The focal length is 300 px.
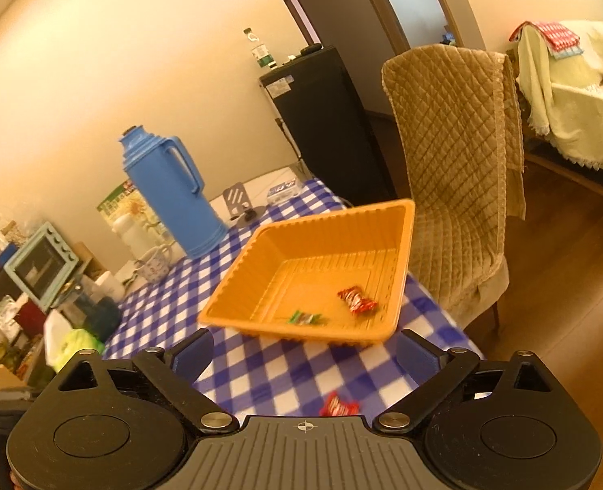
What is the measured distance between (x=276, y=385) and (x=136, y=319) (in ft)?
1.537

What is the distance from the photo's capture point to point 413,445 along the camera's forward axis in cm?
4.7

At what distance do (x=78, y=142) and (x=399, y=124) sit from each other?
139.5 cm

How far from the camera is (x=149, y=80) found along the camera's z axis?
3.500ft

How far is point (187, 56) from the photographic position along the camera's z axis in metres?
1.057

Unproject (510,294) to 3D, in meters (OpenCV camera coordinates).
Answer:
(0.851, 0.192, 1.012)

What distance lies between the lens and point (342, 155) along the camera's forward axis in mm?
1113

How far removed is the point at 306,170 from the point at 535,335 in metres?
1.003

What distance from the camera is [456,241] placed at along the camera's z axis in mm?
816

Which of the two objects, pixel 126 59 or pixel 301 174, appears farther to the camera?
pixel 126 59

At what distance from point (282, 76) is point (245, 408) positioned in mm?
992

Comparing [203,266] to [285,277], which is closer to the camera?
[285,277]

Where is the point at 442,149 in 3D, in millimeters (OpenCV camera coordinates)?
(388, -268, 749)

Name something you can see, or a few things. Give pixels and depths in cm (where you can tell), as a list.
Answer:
- quilted tan cover [451,153]: 72.0 cm
- orange tray [249,271]: 48.1 cm
- small green-wrapped snack [305,318]
- red-wrapped snack [356,299]: 36.7 cm

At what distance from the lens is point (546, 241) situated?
3.550 ft

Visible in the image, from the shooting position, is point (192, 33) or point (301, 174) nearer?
point (301, 174)

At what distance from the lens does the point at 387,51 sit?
7.645 ft

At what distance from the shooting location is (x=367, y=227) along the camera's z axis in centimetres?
43.2
